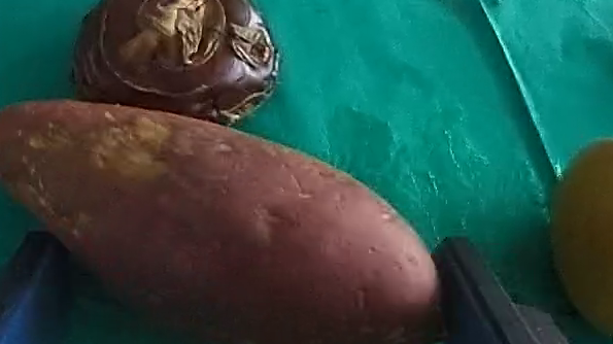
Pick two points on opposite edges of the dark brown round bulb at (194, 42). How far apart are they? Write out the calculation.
True span ≈ 4.0 cm
Opposite edges: (82, 22), (278, 57)
Span in pixels = √((278 − 82)² + (57 − 22)²) = 199 px
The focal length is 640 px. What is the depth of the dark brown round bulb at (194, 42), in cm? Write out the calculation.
Depth = focal length × true span ÷ span in pixels = 640 × 4.0 ÷ 199 = 12.9 cm
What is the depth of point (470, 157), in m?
0.156
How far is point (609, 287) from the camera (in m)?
0.117
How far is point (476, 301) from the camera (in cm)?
9.1
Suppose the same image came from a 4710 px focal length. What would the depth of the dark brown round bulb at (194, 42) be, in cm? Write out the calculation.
Depth = focal length × true span ÷ span in pixels = 4710 × 4.0 ÷ 199 = 94.7 cm
